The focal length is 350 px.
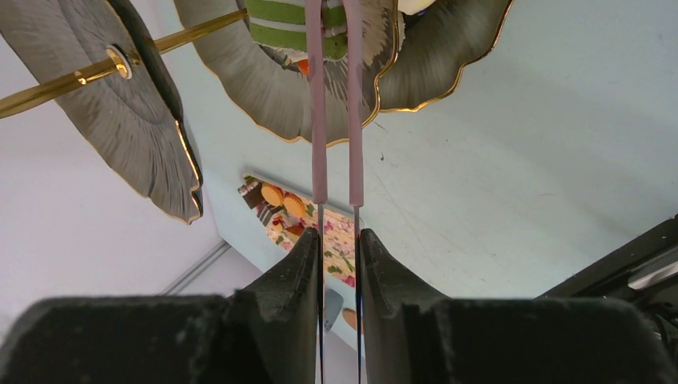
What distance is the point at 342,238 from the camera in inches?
24.63

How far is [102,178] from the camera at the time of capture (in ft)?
2.159

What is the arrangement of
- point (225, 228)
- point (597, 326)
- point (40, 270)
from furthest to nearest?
point (225, 228), point (40, 270), point (597, 326)

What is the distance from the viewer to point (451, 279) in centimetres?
50.9

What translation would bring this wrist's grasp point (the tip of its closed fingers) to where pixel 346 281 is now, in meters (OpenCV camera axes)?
(0.010, 0.166, 0.565)

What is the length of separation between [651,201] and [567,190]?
59 millimetres

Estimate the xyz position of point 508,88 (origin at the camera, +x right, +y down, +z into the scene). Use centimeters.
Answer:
(14.4, -9.0, 29.5)

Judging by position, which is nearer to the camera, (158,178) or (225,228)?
(158,178)

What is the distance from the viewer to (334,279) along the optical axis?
769 millimetres

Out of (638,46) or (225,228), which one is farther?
(225,228)

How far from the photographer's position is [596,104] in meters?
0.262

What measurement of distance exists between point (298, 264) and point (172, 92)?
0.225 feet

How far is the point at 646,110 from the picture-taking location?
0.246 m

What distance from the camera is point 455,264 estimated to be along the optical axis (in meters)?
0.482

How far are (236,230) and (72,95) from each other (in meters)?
0.820

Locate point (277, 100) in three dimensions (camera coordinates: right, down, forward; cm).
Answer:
(-5.2, -7.5, 28.1)

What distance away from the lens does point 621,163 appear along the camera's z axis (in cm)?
27.7

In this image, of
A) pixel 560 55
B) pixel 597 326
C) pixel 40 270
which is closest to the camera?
pixel 597 326

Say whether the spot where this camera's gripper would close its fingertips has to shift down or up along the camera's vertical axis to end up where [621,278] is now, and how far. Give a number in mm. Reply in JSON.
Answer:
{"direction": "down", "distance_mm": 68}

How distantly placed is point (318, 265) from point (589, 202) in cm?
30.1

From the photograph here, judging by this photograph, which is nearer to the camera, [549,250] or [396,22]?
[396,22]

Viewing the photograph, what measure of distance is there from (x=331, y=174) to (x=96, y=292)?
27.14 inches

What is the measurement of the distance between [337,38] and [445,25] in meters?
0.180

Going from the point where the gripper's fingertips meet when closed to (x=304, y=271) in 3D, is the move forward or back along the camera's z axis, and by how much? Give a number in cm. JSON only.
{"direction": "back", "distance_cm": 5.5}

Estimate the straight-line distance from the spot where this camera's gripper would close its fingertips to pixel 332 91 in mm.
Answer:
139

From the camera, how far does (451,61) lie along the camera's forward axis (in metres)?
0.280

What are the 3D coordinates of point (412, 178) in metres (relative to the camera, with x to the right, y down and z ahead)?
(0.088, -0.017, 0.433)
